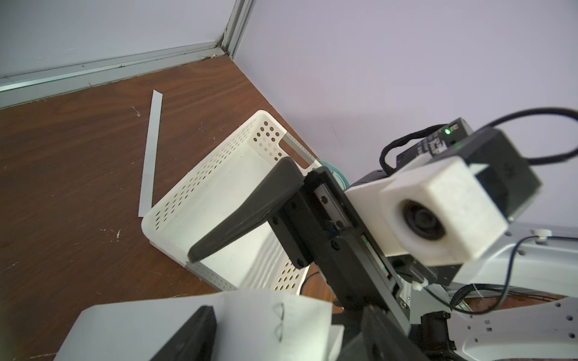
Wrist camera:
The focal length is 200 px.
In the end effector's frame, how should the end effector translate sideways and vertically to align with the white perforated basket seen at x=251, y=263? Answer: 64 millimetres to the left; 176 millimetres down
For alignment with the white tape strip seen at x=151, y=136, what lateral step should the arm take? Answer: 230 millimetres to the left
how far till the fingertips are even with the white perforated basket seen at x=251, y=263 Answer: 198 millimetres
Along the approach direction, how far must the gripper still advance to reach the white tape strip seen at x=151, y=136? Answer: 280 millimetres
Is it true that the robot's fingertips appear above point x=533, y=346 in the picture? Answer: yes
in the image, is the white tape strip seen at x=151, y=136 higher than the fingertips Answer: yes
